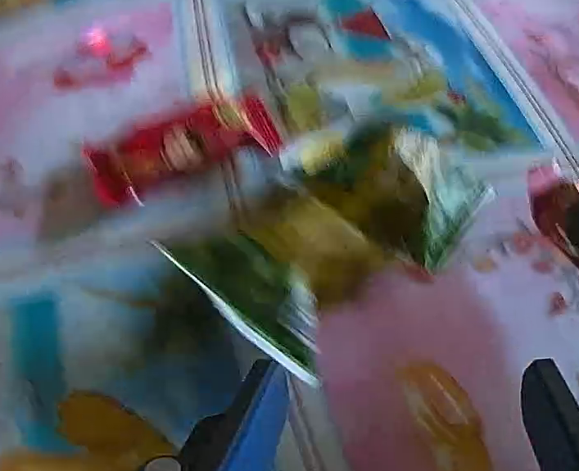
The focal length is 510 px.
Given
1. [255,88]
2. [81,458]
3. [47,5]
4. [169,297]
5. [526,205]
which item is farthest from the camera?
[47,5]

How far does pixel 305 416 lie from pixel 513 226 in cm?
10.7

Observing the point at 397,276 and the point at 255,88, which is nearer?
the point at 397,276

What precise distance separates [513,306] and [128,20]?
222mm

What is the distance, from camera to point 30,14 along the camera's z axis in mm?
236

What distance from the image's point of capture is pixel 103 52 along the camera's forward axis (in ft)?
0.716

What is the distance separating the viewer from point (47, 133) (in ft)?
0.629

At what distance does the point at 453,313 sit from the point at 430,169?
4.9 cm

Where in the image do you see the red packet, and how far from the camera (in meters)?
(178, 156), 0.167 meters

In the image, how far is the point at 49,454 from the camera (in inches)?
5.16

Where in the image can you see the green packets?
[327,234]

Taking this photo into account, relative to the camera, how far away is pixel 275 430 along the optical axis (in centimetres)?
10.4

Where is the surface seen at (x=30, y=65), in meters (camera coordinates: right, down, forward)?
(-0.130, -0.079, 0.213)

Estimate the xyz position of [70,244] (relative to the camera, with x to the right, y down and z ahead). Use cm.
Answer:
(-7.8, 0.3, 16.7)

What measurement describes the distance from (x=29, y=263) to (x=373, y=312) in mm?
122

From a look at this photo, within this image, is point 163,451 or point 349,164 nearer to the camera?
point 163,451

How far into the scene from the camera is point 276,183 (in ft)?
0.601

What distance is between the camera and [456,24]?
248 millimetres

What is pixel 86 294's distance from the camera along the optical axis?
6.24 inches
